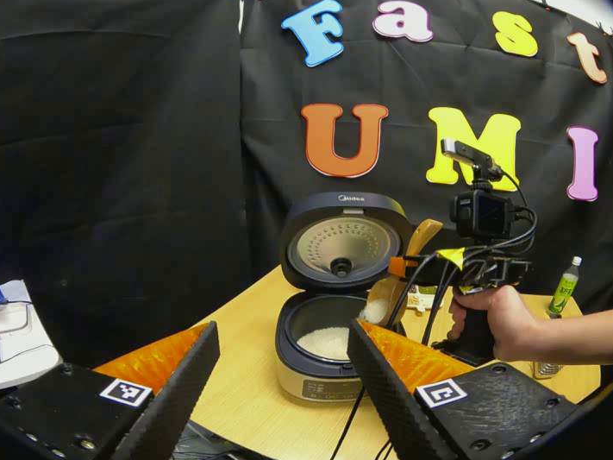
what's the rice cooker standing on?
a light wooden table
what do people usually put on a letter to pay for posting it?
a postage stamp
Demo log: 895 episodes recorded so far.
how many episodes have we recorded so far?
895 episodes
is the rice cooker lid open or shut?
open
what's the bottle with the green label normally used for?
holding a drink
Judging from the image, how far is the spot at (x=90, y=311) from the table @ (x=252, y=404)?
It comes to 75.3 centimeters.
